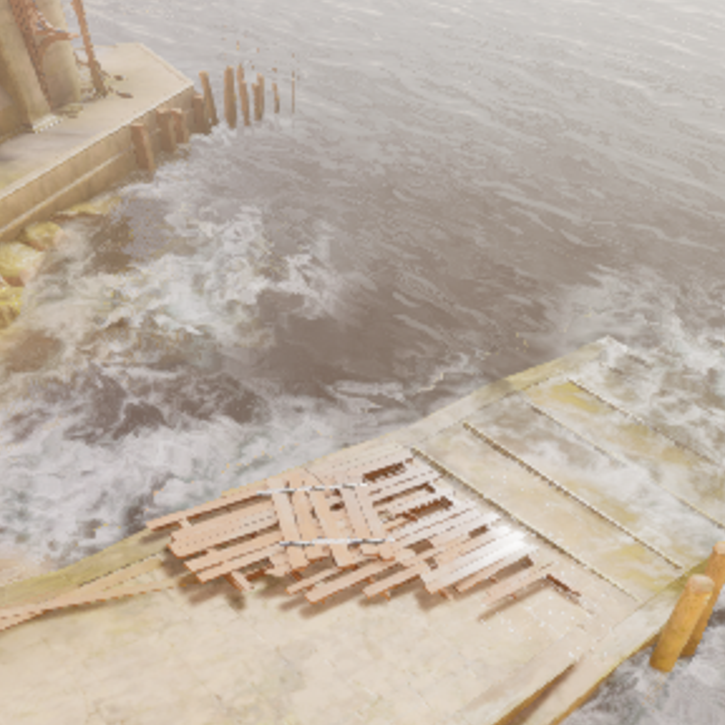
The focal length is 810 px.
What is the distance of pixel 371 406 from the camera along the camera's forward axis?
1947cm

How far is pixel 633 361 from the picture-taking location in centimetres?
1977

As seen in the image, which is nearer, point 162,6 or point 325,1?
point 162,6

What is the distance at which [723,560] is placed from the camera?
11040 millimetres

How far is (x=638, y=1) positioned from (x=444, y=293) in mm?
48109

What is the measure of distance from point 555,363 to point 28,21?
18901mm

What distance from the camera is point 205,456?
58.1 feet

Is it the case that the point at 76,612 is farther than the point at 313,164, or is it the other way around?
the point at 313,164

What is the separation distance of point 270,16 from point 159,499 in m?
43.7

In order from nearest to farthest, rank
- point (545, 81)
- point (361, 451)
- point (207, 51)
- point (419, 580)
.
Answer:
point (419, 580) < point (361, 451) < point (545, 81) < point (207, 51)

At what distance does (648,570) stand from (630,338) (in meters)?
10.3

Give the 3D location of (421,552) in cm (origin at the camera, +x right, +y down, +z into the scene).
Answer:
(102, 328, 1349)

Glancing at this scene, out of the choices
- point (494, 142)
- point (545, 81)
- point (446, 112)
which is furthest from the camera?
point (545, 81)

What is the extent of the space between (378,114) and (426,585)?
29927 mm

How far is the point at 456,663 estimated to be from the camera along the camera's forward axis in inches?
438

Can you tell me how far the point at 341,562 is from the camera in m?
12.6

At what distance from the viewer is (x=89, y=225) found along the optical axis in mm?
26459

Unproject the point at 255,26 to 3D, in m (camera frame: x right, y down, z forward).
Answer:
(-5.48, -18.15, 51.90)

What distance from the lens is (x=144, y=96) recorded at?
3143 cm

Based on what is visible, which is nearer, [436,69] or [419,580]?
[419,580]

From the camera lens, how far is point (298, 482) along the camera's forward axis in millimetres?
14562

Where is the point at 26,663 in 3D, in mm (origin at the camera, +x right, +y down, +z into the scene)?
(-4327, 3949, 10598)

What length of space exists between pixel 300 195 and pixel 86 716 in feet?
76.4
